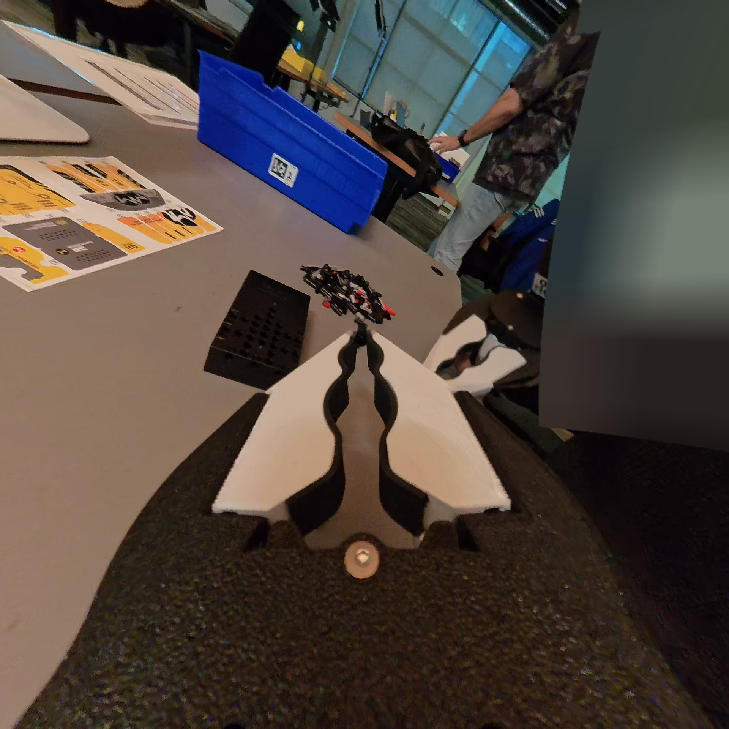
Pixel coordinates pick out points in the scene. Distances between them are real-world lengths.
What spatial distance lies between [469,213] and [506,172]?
239 millimetres

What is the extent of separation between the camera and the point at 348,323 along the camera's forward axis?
334 mm

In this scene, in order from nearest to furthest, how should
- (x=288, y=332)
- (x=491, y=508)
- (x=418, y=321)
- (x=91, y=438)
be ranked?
(x=491, y=508), (x=91, y=438), (x=288, y=332), (x=418, y=321)

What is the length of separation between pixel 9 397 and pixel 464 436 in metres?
0.20

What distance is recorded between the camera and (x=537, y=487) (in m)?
0.07

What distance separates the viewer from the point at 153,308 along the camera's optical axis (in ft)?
0.70

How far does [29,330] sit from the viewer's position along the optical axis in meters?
0.16

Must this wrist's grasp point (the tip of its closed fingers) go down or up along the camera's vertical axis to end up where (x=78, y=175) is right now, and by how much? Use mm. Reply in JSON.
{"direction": "up", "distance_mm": 152}

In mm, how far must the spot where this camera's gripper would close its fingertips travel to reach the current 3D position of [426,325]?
299

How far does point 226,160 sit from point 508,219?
7.974 ft

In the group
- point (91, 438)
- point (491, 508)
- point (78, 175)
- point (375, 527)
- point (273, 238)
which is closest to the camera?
point (491, 508)

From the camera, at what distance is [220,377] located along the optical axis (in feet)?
0.67

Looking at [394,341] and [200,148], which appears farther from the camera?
[200,148]

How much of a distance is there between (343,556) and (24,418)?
0.17 metres

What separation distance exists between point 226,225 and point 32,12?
3900mm

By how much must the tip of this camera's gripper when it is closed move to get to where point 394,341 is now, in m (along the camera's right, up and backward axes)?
(0.035, 0.012, -0.207)

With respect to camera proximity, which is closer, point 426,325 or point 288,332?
point 288,332

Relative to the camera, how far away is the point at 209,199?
0.36 meters

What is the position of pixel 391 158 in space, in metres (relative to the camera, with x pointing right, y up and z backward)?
(0.131, 1.007, -1.496)

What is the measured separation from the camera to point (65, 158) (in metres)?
0.28

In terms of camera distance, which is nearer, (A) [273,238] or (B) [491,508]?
(B) [491,508]

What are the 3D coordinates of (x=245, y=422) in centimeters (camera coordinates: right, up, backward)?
(-3.3, -1.6, -8.4)

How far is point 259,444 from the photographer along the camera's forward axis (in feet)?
0.26

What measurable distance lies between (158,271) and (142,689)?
269 mm

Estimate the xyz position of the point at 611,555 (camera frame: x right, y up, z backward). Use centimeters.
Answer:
(15.7, -12.1, -19.4)

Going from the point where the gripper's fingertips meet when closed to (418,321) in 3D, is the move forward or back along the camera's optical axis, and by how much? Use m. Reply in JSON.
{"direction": "forward", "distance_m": 0.278}

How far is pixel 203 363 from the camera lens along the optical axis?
0.21 m
